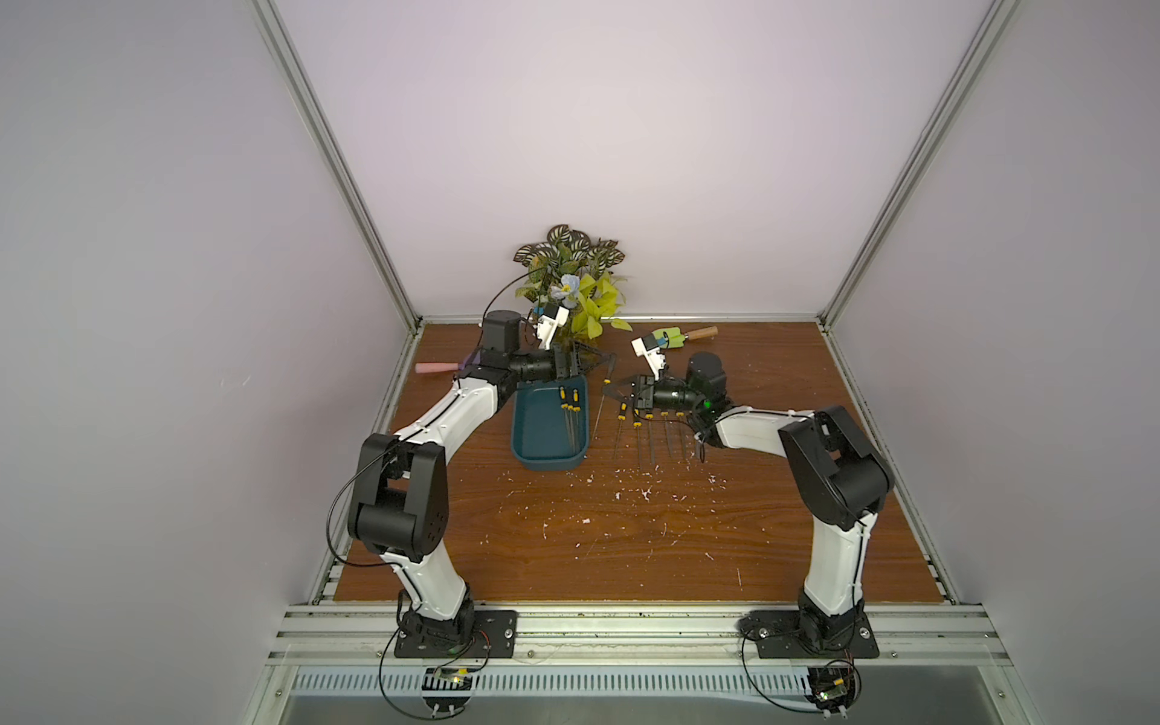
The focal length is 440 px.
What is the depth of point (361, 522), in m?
0.488
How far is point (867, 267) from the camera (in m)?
1.099
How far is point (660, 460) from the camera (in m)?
0.963
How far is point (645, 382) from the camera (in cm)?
82.7
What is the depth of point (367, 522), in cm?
48.7
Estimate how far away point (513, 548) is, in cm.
84.8
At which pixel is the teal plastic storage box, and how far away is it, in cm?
(547, 438), 99.8 cm
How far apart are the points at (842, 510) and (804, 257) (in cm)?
78.2
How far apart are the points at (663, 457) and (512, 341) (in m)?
0.448
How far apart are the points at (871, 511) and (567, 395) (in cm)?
66.3
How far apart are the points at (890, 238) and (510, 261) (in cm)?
89.8
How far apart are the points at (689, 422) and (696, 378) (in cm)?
8.3
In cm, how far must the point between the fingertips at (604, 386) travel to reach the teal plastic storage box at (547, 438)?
22.9
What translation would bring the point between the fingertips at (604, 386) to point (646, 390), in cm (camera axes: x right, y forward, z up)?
7.6, -5.8, -0.3
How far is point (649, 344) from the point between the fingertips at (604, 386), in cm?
12.1
